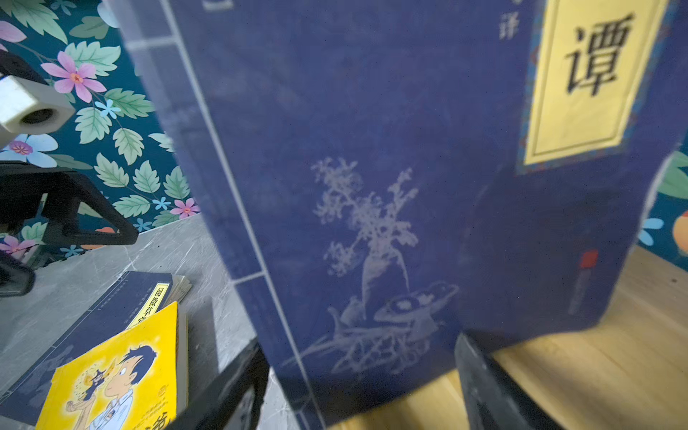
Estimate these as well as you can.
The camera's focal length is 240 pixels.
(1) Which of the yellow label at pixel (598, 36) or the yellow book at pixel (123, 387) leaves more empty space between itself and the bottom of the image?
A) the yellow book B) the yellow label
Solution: B)
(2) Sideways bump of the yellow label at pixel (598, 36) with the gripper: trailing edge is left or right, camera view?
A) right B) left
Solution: B)
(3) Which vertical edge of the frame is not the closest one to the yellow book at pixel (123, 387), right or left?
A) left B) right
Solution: B)
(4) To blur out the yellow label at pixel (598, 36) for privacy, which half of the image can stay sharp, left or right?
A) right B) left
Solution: B)
